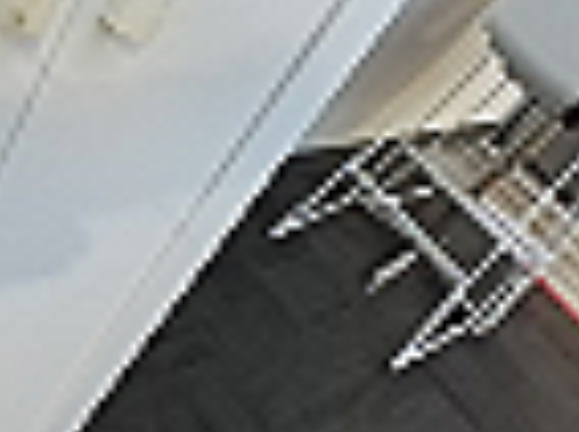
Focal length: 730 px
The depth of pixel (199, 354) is one hundred fifty-nine centimetres.
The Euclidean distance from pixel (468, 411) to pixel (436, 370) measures thirteen centimetres.
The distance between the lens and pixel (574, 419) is two hundred thirty-three centimetres.
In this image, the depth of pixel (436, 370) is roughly two hundred nine centimetres.
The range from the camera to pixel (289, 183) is two hundred thirty-nine centimetres.
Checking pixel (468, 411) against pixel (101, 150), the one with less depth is pixel (101, 150).
